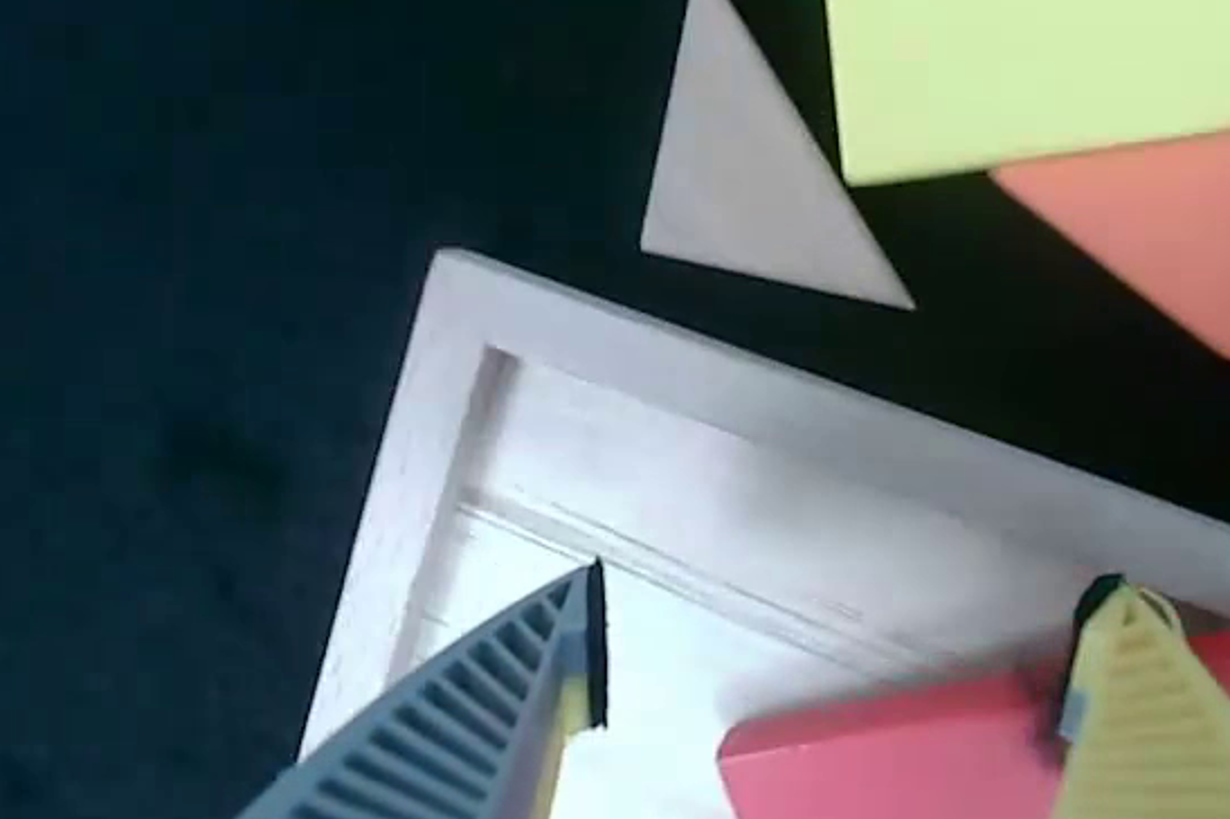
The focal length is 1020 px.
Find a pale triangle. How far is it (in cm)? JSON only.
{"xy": [747, 165], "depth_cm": 12.5}
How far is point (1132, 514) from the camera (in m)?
0.12
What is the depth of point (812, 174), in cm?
12.3
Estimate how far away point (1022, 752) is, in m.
0.13
